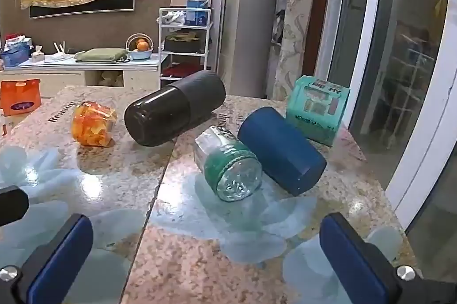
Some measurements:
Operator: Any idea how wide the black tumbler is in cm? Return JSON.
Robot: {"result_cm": 7.8}
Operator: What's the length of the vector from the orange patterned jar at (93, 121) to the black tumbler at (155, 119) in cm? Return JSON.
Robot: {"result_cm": 9.0}
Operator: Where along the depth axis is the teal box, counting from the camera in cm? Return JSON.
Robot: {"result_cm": 40.5}
